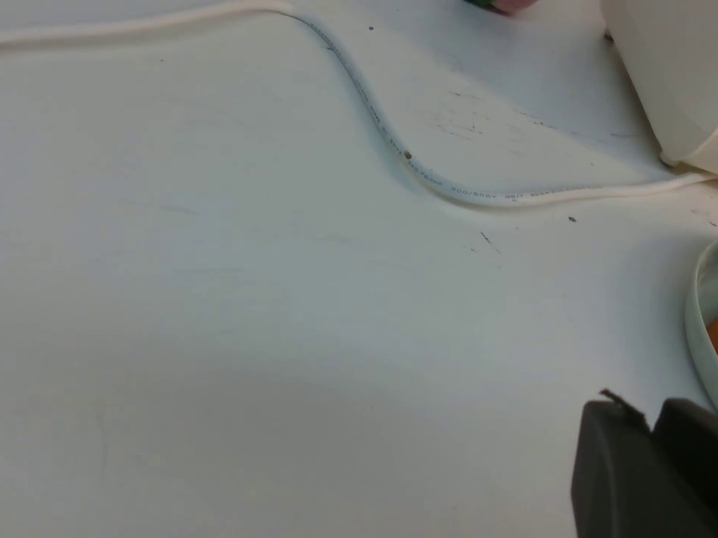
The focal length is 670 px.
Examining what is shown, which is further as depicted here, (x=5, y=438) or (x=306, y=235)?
(x=306, y=235)

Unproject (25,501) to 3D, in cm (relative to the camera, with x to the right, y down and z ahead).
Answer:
(-8.3, 5.8, 17.2)

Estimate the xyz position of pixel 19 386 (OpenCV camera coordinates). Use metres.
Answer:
(-0.094, 0.033, 0.191)

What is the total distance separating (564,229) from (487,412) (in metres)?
0.128

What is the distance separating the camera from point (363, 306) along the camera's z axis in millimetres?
255

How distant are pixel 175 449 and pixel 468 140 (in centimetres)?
23.2

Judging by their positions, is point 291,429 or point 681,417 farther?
point 291,429

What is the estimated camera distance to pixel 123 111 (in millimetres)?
281

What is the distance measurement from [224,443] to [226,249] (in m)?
0.078

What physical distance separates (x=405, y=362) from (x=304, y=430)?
0.050 m

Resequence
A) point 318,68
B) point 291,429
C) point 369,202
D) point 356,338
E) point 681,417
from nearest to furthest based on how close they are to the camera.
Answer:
point 681,417
point 291,429
point 356,338
point 369,202
point 318,68

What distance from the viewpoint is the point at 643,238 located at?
13.80 inches

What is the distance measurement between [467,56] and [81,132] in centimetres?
24.9

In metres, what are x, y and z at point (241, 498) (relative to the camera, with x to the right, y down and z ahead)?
(-0.033, 0.065, 0.191)

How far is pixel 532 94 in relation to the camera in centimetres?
41.8

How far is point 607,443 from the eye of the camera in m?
0.099

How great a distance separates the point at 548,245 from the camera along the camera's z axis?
320 mm

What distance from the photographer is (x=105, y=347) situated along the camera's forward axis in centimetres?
20.8

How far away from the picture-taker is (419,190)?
1.037 ft

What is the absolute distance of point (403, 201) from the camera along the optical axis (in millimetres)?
306

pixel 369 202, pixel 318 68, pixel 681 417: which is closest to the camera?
pixel 681 417

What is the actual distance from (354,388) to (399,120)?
0.554 ft

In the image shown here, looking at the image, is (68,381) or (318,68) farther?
(318,68)
